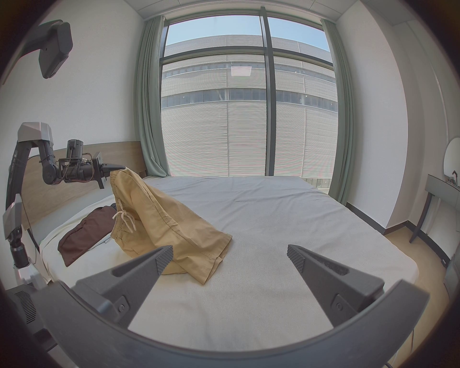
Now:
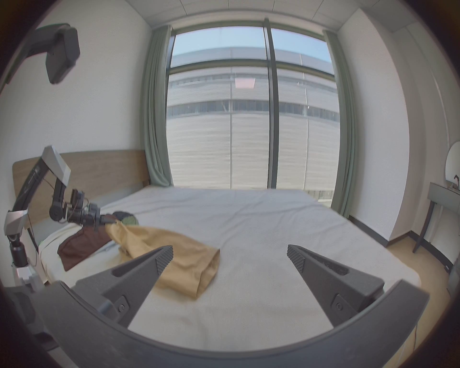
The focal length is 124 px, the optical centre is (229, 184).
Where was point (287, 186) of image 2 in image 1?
[285, 174]
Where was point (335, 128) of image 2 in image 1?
[333, 117]
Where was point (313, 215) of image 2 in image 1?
[311, 202]
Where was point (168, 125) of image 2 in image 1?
[163, 116]
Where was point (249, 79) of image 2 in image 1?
[245, 68]
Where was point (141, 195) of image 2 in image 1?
hidden
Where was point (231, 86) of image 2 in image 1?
[227, 75]
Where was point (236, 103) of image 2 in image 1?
[232, 92]
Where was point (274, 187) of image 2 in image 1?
[271, 175]
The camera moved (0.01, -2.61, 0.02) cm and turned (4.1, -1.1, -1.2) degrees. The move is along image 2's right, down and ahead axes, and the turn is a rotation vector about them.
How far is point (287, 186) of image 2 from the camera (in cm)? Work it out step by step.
In image 1: (285, 174)
Lens distortion: small
Without the rotation = (285, 174) rotated by (-4.1, 1.1, 1.2) degrees = (288, 184)
Parallax in y = 184 - 186 = -2 px, too small to triangulate
Depth ~ 146.2 cm
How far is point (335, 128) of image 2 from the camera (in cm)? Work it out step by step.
In image 1: (333, 117)
Lens distortion: too large to triangulate
Depth ~ 124.3 cm
